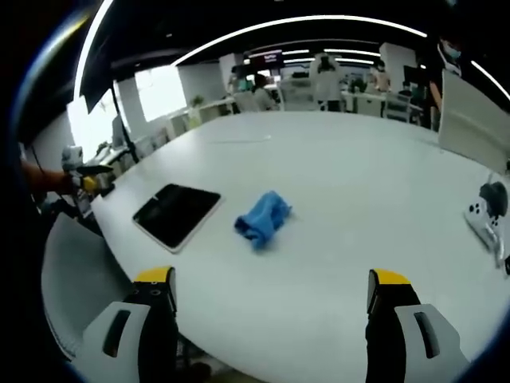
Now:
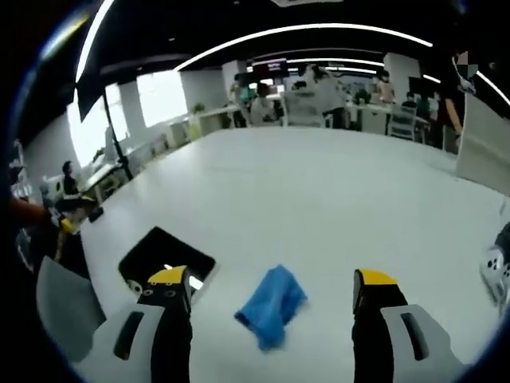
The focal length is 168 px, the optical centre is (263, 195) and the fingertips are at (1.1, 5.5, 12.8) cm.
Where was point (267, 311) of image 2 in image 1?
[260, 214]
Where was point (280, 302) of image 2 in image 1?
[271, 209]
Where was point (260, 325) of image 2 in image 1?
[254, 222]
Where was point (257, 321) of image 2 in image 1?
[252, 221]
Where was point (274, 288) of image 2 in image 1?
[266, 201]
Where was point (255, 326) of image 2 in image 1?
[250, 227]
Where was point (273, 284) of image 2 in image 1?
[266, 200]
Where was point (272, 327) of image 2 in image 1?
[264, 226]
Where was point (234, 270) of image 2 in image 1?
[236, 199]
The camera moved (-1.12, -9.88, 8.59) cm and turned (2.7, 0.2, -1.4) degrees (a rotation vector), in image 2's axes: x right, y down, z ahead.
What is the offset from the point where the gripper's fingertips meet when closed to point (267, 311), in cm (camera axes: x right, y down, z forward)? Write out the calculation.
In image 1: (260, 214)
Lens distortion: too large to triangulate
Depth by eye ≈ 16.9 cm
Right of the camera ≈ 0.4 cm
Down from the camera ≈ 14.1 cm
From the fingertips = (right, down, depth) - fingertips = (0.4, 14.1, 16.9) - (1.1, 5.5, 12.8) = (-0.7, 8.6, 4.1) cm
Is that point where the fingertips would close? no
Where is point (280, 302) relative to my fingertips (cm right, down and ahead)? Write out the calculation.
In image 1: (271, 209)
Lens distortion: too large to triangulate
Depth by eye ≈ 18.4 cm
Right of the camera ≈ 2.2 cm
Down from the camera ≈ 13.7 cm
From the fingertips = (right, down, depth) - fingertips = (2.2, 13.7, 18.4) - (1.1, 5.5, 12.8) = (1.1, 8.2, 5.6) cm
Is that point where the fingertips would close? no
